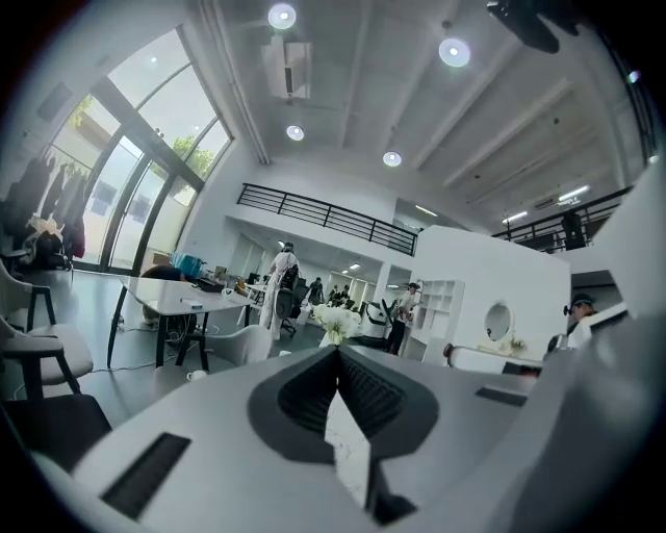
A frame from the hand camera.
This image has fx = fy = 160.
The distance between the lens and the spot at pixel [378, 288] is 4.30 metres.
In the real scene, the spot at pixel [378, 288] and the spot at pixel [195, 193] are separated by 5.62 metres, point to point.
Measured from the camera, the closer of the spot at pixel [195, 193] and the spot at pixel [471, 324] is the spot at pixel [471, 324].
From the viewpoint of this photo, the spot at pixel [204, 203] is 3.35 metres away.
